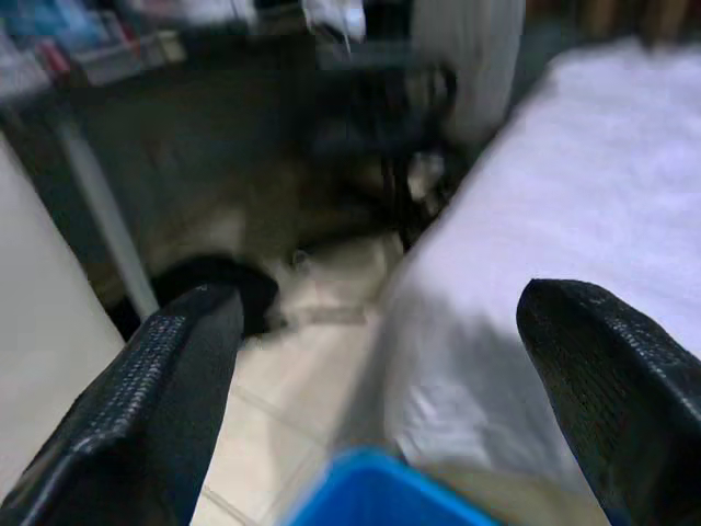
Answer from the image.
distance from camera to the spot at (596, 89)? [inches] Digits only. 31.6
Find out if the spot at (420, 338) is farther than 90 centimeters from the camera no
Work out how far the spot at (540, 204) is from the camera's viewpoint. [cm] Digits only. 51.9
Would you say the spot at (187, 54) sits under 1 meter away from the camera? yes
